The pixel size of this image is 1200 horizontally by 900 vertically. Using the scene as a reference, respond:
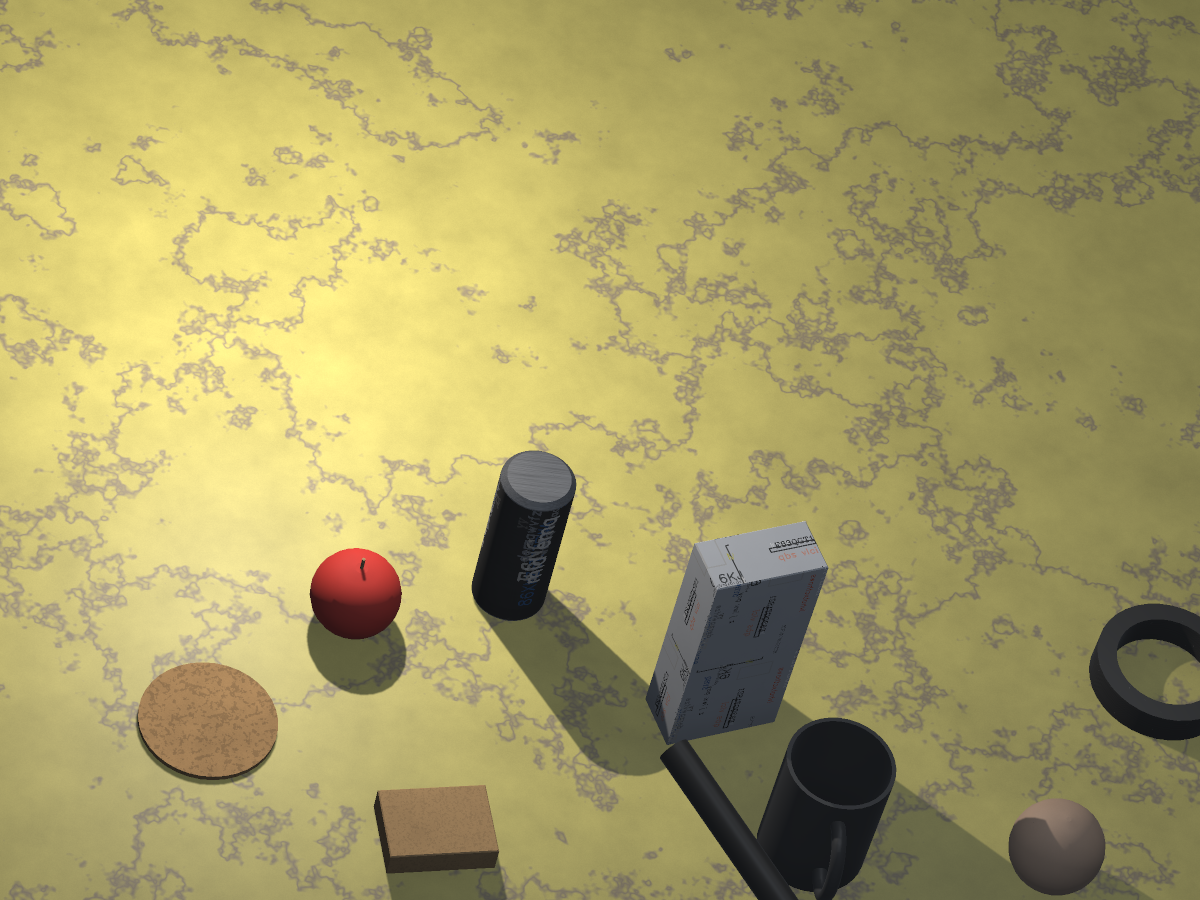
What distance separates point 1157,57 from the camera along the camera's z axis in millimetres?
3968

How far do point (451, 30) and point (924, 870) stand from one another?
82.4 cm

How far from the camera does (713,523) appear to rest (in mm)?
3578

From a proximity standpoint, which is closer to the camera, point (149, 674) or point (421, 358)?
point (149, 674)

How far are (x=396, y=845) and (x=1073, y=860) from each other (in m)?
0.463

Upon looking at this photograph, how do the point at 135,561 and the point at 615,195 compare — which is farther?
the point at 615,195

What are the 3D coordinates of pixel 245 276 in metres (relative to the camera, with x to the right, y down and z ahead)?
(-0.261, -0.128, 3.647)

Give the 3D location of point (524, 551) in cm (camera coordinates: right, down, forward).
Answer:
(-5.2, 7.0, 342.2)

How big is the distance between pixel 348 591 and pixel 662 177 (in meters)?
0.533

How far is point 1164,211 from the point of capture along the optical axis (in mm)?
3860

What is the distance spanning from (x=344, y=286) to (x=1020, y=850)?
0.676 metres

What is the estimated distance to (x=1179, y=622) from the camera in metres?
3.567

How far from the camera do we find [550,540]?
11.221 ft

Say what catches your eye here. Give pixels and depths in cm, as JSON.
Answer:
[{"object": "box", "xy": [436, 829], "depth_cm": 333.8}]

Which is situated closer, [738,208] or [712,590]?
[712,590]

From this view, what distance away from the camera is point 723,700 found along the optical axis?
3.424m

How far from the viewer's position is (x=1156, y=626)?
357.2 cm

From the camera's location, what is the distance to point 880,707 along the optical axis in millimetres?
3499
